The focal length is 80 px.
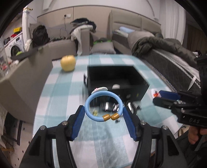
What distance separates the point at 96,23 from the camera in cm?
143.9

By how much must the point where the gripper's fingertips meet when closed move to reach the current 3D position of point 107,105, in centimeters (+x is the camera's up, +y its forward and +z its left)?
(-1.3, 7.8, -1.2)

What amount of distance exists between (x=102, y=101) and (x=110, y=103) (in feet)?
0.078

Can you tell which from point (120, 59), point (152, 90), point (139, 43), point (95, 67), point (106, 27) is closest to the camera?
point (95, 67)

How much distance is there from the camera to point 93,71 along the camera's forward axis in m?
0.271

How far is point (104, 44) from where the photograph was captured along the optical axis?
140.0 cm

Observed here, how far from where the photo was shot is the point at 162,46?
1.671 ft

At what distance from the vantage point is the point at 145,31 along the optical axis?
1579 millimetres

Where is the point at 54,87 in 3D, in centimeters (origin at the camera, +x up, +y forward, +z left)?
(0.2, 27.3, 19.5)

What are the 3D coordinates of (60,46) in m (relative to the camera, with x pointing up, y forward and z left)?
(0.689, 1.056, 0.724)

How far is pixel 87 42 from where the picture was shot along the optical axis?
1.173m

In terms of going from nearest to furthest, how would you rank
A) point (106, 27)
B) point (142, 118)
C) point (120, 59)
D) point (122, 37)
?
1. point (142, 118)
2. point (120, 59)
3. point (122, 37)
4. point (106, 27)

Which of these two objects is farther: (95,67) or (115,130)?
(95,67)

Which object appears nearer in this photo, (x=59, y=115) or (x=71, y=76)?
(x=59, y=115)

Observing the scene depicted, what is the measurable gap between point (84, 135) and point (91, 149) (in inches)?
1.57

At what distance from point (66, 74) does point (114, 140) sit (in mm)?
324

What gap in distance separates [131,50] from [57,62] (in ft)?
2.592

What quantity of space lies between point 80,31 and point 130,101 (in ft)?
4.160

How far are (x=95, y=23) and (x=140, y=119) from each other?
206.0 cm

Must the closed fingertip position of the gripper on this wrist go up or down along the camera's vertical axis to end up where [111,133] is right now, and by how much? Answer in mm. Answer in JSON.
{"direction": "down", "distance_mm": 78}

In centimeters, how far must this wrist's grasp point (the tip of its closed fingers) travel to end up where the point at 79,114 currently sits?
4.8

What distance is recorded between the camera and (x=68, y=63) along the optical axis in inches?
12.34

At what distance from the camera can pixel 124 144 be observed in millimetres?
151

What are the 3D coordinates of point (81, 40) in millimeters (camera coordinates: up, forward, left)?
(776, 1083, 362)

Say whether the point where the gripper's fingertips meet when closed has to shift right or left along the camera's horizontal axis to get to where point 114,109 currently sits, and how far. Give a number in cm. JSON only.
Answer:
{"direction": "right", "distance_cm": 3.0}

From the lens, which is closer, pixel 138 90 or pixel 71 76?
pixel 138 90

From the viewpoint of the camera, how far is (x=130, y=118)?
0.086m
